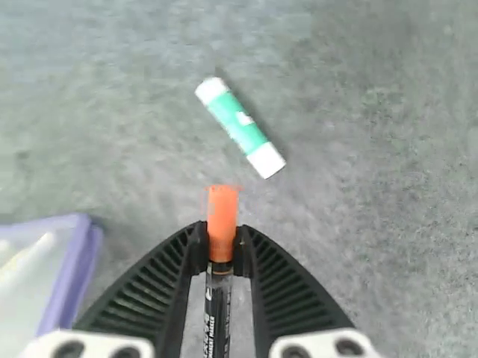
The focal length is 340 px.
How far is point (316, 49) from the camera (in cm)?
25.2
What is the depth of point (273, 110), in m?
0.259
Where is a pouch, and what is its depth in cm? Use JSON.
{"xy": [45, 276], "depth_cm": 28.3}
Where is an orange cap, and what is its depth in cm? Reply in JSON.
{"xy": [221, 212], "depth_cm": 12.3}
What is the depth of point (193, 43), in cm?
25.9
